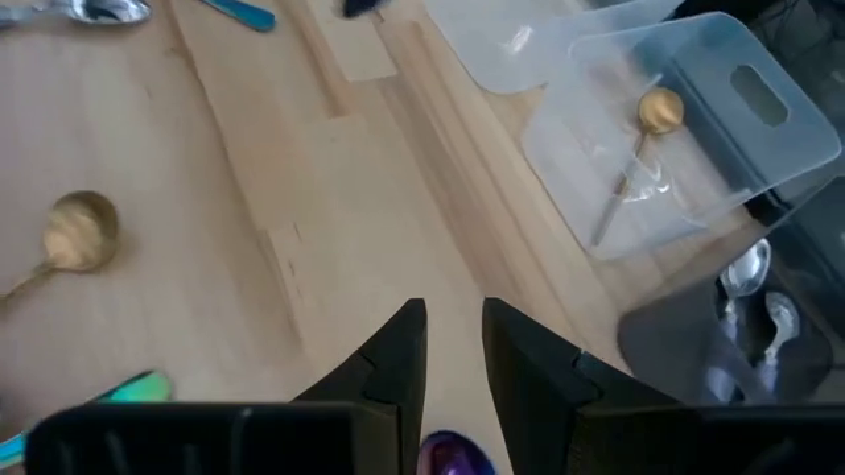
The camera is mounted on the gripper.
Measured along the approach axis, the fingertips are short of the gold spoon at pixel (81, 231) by 9.9 cm.
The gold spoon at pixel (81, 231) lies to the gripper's left.
